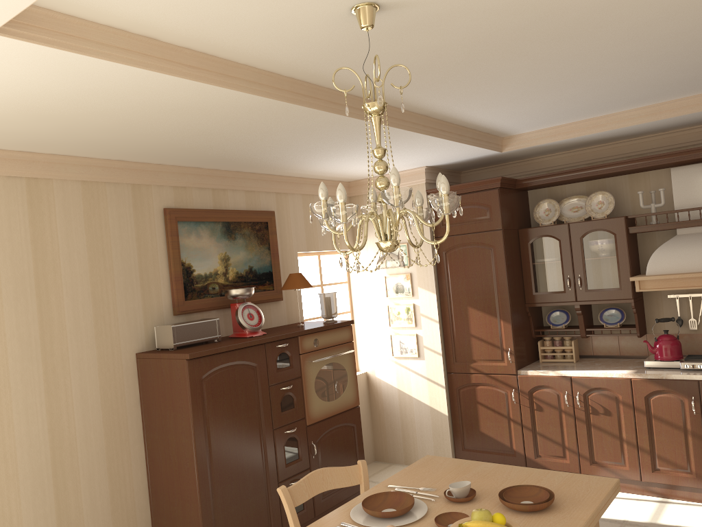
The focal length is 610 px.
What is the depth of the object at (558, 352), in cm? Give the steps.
Opposite edges: (538, 352), (578, 350)
True size ≈ 31.9 cm
Size in the image = √((578 - 538)² + (352 - 350)²) = 40 px
Distance from the camera = focal length × true size / size in the image = 610 × 31.9 / 40 = 486.5 cm
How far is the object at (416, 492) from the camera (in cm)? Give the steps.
Opposite edges: (389, 486), (438, 497)
True size ≈ 20.5 cm
Size in the image = √((438 - 389)² + (497 - 486)²) = 50 px
Distance from the camera = focal length × true size / size in the image = 610 × 20.5 / 50 = 250.1 cm
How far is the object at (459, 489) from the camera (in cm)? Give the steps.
Opposite edges: (448, 488), (470, 488)
True size ≈ 8.8 cm
Size in the image = 470 - 448 = 22 px
Distance from the camera = focal length × true size / size in the image = 610 × 8.8 / 22 = 244.0 cm
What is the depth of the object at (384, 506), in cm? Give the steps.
Opposite edges: (362, 508), (414, 500)
True size ≈ 20.1 cm
Size in the image = √((414 - 362)² + (508 - 500)²) = 53 px
Distance from the camera = focal length × true size / size in the image = 610 × 20.1 / 53 = 231.3 cm
